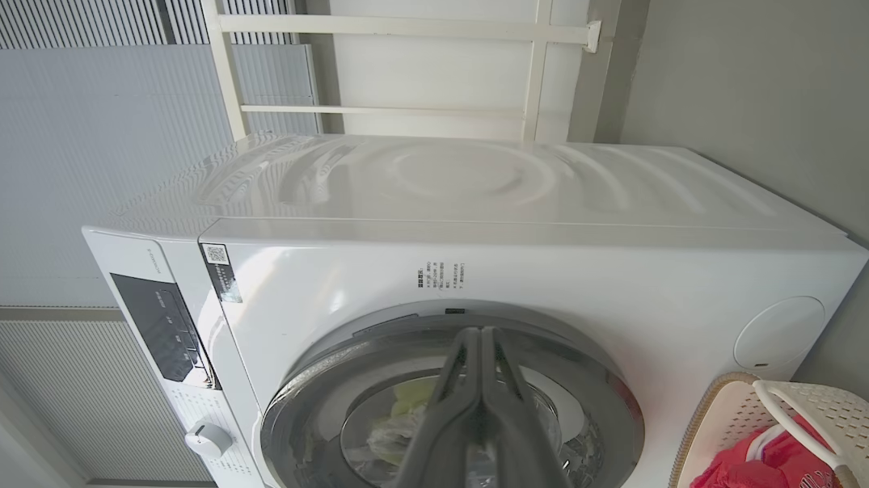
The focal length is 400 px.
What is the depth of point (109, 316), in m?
1.212
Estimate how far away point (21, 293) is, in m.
1.178
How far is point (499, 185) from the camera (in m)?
0.487
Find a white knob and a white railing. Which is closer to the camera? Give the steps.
White knob: pixel (208, 440), depth ≈ 49.0 cm
White railing: pixel (538, 32), depth ≈ 87.8 cm
Comparison: 49.0 < 87.8
Closer: white knob
